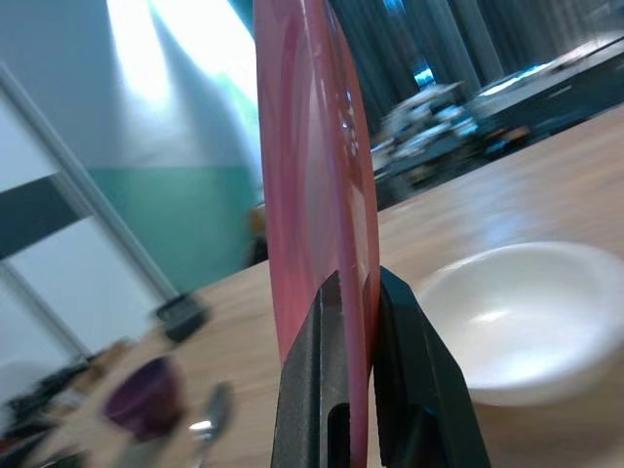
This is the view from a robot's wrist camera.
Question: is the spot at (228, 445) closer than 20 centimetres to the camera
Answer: no

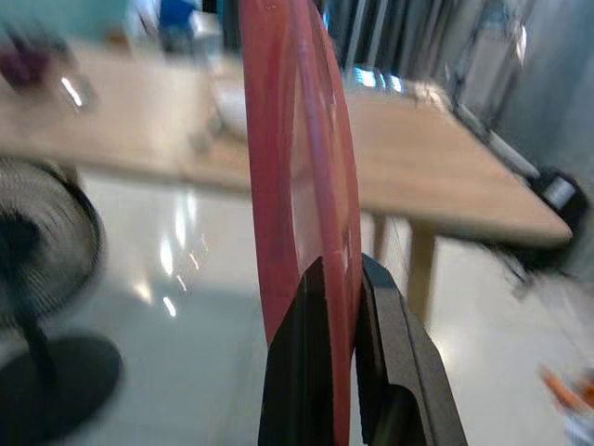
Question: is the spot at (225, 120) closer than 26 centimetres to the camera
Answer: no

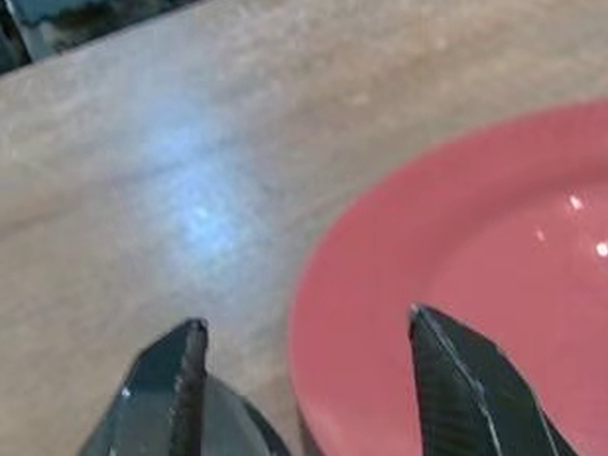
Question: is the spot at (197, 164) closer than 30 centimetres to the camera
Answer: no

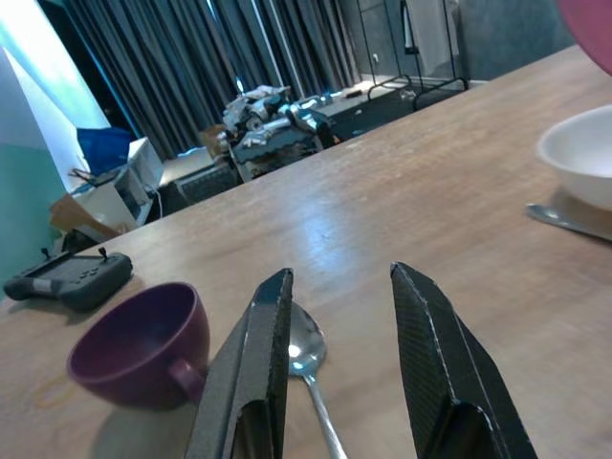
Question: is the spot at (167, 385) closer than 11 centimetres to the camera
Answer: no

